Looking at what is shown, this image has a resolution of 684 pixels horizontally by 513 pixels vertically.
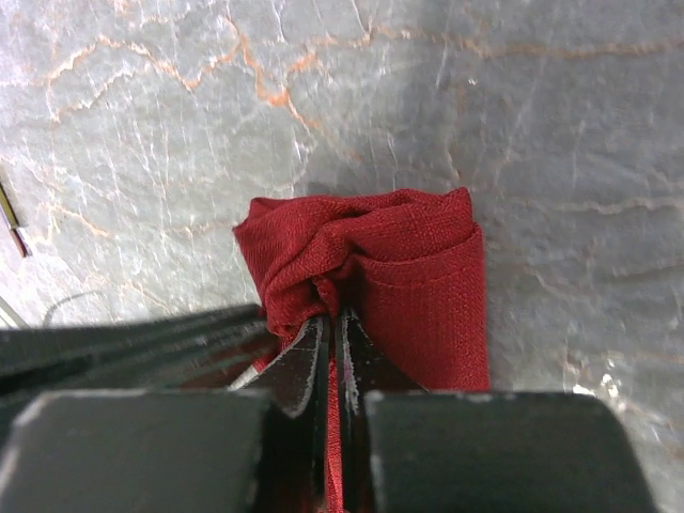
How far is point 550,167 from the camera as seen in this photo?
0.106 meters

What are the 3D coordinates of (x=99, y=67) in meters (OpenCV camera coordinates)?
(-0.120, -0.095, 0.207)

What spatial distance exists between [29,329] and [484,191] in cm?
12.1

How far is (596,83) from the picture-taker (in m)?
0.095

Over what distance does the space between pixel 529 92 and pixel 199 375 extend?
0.113m

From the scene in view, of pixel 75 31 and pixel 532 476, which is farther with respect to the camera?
pixel 75 31

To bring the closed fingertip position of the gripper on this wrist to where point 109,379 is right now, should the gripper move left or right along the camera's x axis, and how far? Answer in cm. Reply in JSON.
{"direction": "left", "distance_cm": 5.2}

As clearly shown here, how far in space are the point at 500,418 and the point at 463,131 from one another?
0.099 m

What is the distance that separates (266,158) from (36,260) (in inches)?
11.63

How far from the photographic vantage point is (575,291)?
11.2 centimetres

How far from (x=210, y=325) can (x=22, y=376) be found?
0.044m

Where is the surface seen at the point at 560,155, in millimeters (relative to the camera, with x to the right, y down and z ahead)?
(55, -26, 104)

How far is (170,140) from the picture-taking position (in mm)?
193

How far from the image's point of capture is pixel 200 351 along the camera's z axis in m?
0.113

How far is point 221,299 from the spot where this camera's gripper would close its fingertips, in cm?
8.2

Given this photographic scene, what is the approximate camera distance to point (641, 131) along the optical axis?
3.68 inches

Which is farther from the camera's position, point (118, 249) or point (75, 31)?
point (118, 249)

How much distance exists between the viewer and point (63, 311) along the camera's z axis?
347mm

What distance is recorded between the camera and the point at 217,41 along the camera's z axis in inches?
6.19

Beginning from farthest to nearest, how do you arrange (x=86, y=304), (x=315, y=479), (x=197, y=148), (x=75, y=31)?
1. (x=86, y=304)
2. (x=75, y=31)
3. (x=197, y=148)
4. (x=315, y=479)

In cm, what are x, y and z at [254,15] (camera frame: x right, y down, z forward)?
(-3.0, -8.4, 14.4)

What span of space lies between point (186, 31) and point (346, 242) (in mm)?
114

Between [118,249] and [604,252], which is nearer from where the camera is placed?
[604,252]

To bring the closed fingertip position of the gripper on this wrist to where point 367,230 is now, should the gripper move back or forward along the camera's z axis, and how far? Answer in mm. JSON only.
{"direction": "back", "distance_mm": 29}

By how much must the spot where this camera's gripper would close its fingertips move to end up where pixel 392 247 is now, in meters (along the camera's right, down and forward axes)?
(0.017, -0.024, -0.030)

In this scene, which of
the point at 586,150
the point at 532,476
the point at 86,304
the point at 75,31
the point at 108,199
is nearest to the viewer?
the point at 532,476

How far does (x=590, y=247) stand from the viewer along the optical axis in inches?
4.20
